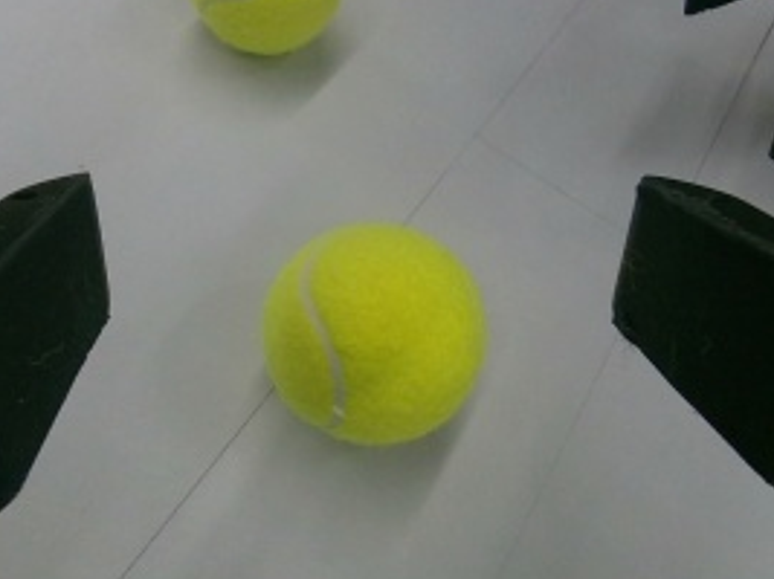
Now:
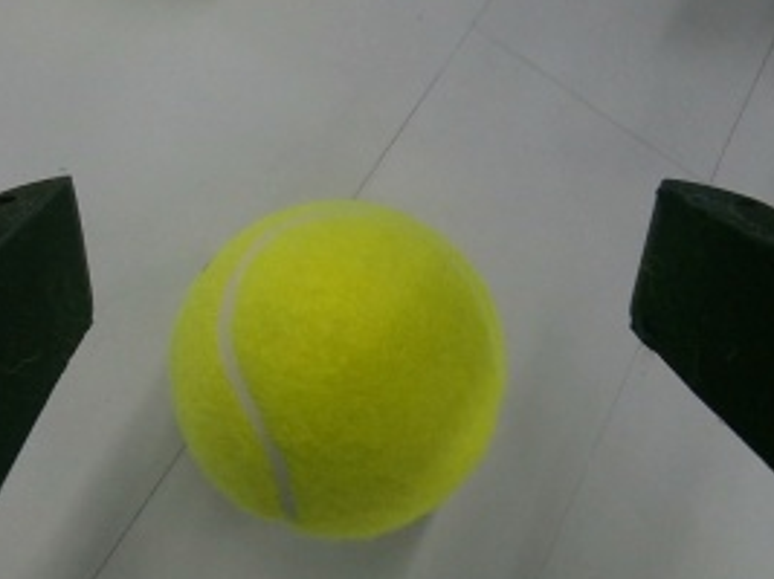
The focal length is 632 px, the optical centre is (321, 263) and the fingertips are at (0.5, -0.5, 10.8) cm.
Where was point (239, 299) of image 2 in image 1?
[312, 267]
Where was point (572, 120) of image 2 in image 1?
[550, 202]
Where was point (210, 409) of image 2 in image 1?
[291, 332]
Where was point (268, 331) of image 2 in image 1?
[332, 281]
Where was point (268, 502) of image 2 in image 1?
[326, 396]
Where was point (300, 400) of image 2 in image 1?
[350, 319]
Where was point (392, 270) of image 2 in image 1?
[412, 252]
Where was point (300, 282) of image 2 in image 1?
[352, 254]
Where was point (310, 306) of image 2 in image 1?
[358, 266]
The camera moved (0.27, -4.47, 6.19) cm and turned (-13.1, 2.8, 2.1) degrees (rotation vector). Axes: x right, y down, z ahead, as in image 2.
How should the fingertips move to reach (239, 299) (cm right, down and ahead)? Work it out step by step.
Match in image 1: (312, 267)
Lens distortion: small
Without the rotation = (312, 267) rotated by (13.1, -2.8, -2.1) degrees = (278, 121)
Parallax in y = 121 - 299 = -178 px
Pixels from centre = 121 - 263 = -142 px
Depth = (focal length × move down - pixels from centre × move ahead) / parallax = (632 × (-4.47) - (-142) × 6.19) / (-178) = (-2825.04 - (-878.98)) / (-178) = -1946.06 / (-178) = 10.9 cm
Right of the camera = (x - centre x) × depth / focal length = (239 - 321) × 10.9 / 632 = -1.4 cm
Down from the camera = (y - centre y) × depth / focal length = (299 - 263) × 10.9 / 632 = 0.6 cm
Offset = (right, down, depth) - fingertips = (-1.4, 0.6, 10.9) - (0.5, -0.5, 10.8) = (-1.9, 1.1, 0.1) cm
If I closed now, would that point be between the fingertips? maybe
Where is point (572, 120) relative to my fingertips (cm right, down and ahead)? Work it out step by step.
Match in image 1: (550, 202)
Lens distortion: small
Without the rotation = (550, 202) rotated by (13.1, -2.8, -2.1) degrees = (521, 44)
Parallax in y = 44 - 120 = -76 px
Pixels from centre = 44 - 263 = -219 px
Depth = (focal length × move down - pixels from centre × move ahead) / parallax = (632 × (-4.47) - (-219) × 6.19) / (-76) = (-2825.04 - (-1355.61)) / (-76) = -1469.43 / (-76) = 19.3 cm
Right of the camera = (x - centre x) × depth / focal length = (572 - 321) × 19.3 / 632 = 7.7 cm
Down from the camera = (y - centre y) × depth / focal length = (120 - 263) × 19.3 / 632 = -4.4 cm
Offset = (right, down, depth) - fingertips = (7.7, -4.4, 19.3) - (0.5, -0.5, 10.8) = (7.2, -3.9, 8.5) cm
If I closed now, would that point be between the fingertips? no
